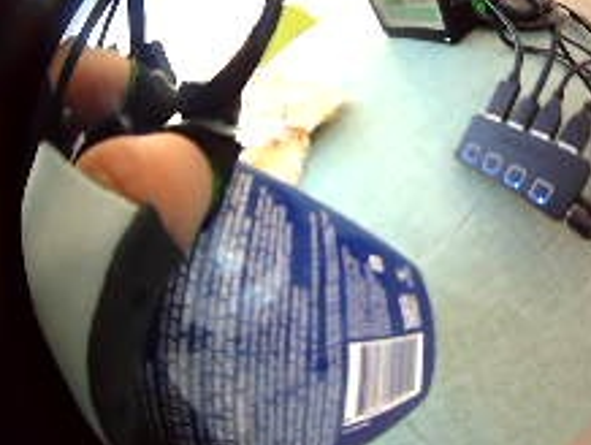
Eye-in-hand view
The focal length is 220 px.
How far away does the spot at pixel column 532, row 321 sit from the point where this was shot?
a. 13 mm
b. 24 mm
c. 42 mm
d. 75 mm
d
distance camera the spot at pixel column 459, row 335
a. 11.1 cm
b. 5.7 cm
a
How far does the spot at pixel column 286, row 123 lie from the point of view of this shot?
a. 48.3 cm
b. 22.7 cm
b
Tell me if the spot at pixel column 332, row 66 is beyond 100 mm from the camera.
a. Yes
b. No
a
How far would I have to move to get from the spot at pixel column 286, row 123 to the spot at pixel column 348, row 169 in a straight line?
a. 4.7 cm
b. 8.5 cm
b
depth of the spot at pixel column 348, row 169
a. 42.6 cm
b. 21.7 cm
b
